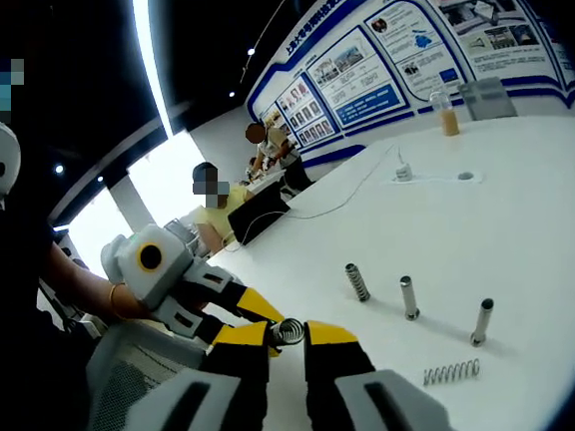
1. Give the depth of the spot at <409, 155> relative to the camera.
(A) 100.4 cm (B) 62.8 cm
(B) 62.8 cm
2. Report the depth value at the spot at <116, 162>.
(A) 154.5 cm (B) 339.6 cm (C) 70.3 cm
(B) 339.6 cm
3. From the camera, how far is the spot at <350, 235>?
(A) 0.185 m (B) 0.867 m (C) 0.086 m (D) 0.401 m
(D) 0.401 m
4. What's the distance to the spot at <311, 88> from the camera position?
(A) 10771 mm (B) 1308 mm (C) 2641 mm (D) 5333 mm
(C) 2641 mm
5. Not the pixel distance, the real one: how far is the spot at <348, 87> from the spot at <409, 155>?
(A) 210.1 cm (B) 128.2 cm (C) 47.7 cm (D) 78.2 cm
(A) 210.1 cm
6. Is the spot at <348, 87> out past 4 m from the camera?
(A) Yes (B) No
(B) No
